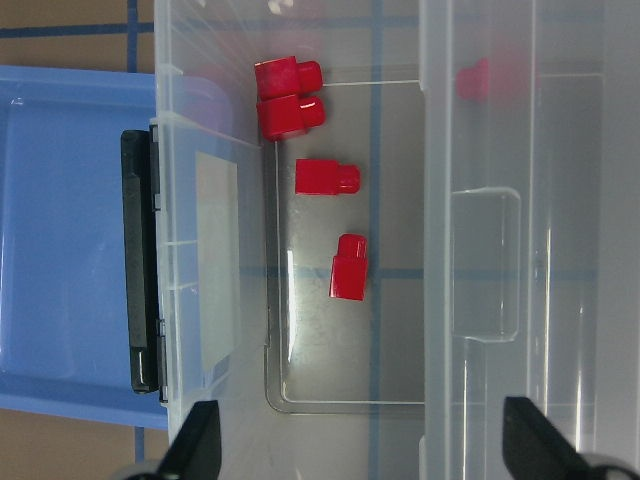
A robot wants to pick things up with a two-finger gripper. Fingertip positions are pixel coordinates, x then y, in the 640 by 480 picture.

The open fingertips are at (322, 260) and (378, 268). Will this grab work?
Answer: Yes

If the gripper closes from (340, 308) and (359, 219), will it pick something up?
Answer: Yes

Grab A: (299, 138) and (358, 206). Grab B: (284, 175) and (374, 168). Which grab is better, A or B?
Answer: B

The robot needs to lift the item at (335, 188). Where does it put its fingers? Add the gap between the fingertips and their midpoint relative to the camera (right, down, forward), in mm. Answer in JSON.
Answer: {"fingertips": [[328, 207], [329, 152]], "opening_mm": 51, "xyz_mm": [6, -58, 433]}

